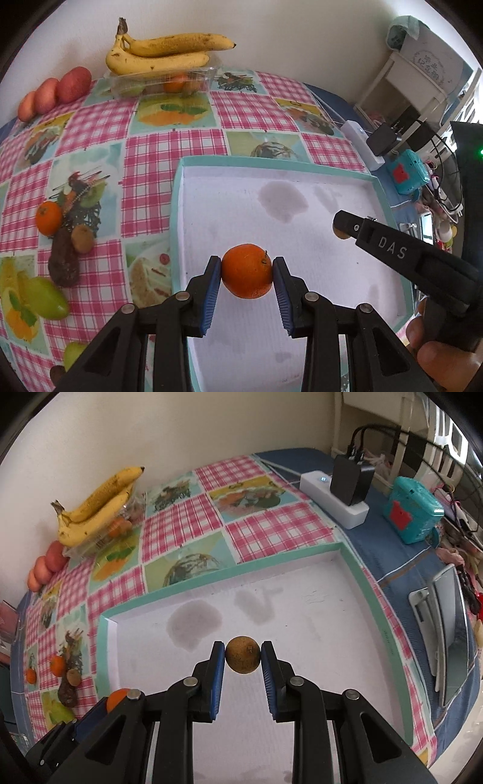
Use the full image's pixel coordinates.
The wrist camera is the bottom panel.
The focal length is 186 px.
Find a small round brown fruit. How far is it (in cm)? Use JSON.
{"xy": [243, 659], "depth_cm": 12.1}
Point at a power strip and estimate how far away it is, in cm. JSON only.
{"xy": [327, 498], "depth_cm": 21.6}
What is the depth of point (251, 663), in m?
0.121
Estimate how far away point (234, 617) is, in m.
0.185
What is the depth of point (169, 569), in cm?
22.0
